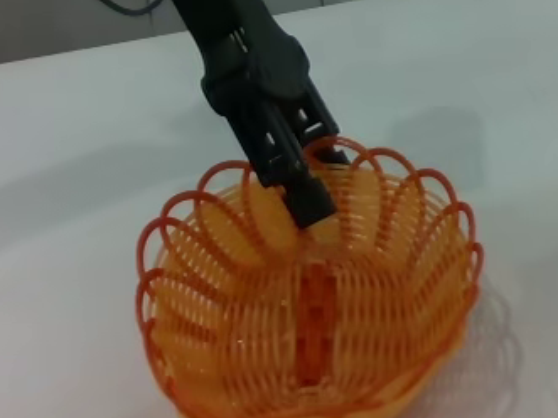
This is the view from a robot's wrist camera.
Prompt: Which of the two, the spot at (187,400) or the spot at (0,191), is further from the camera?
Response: spot at (0,191)

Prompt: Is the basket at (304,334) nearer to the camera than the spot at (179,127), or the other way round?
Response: basket at (304,334)

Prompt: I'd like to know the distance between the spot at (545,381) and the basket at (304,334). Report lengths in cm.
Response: 10.1

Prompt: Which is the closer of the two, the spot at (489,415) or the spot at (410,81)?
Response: spot at (489,415)

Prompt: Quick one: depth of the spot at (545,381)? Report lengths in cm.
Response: 41.2

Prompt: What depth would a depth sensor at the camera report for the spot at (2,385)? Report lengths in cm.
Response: 44.3

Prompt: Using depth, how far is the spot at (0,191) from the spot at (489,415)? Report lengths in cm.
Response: 30.9

